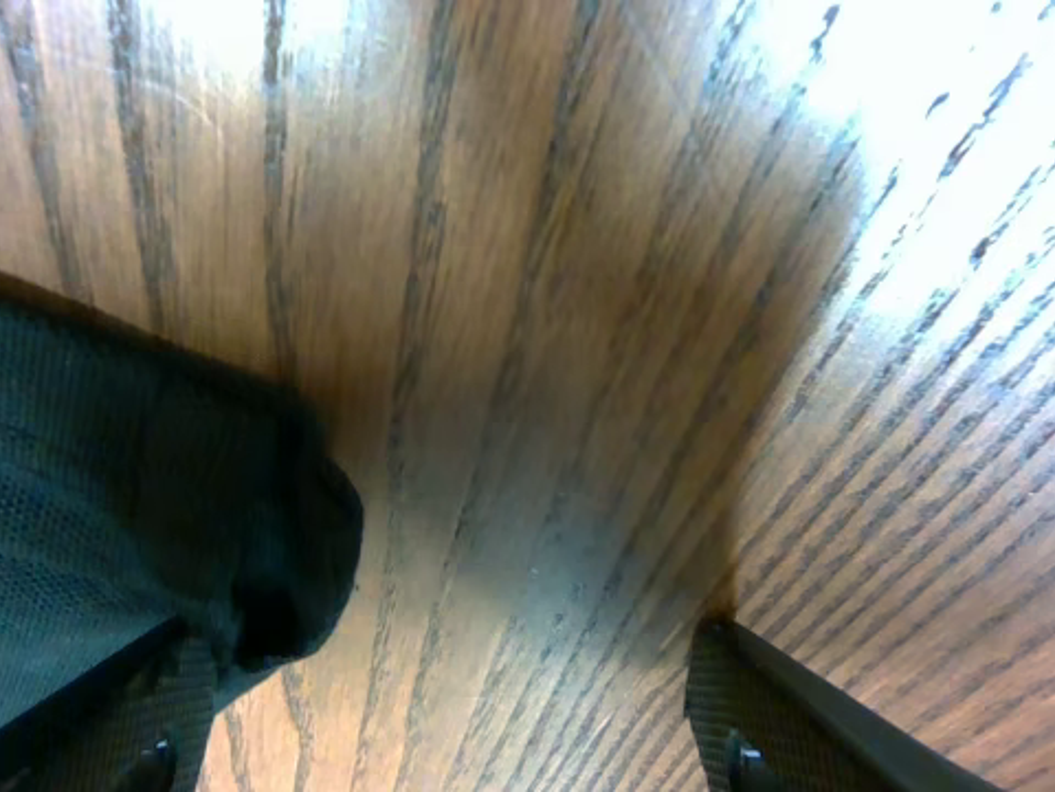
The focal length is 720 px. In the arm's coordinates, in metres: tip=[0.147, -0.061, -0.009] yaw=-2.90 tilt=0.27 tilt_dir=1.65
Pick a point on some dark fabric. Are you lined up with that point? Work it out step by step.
Dark fabric: at (40, 487)
Going straight down, the gripper lands at: (450, 632)
Offset right in the picture ≈ -0.045 m
Offset up in the picture ≈ 0.031 m
Picture right, in the arm's axes = (cos(yaw), sin(yaw)) = (cos(-2.90), sin(-2.90)) = (-0.971, -0.239)
Picture up, in the arm's axes = (-sin(yaw), cos(yaw)) = (0.239, -0.971)
Move = offset right × picture right + offset up × picture up = -0.045 × (-0.971, -0.239) + 0.031 × (0.239, -0.971) = (0.051, -0.019) m
Target = tip + move = (0.147, -0.061) + (0.051, -0.019) = (0.198, -0.080) m
Length of the move = √(0.051² + (-0.019)²) = 0.054 m
Lined up (within 0.02 m)? 0.054 ≥ 0.02, so no
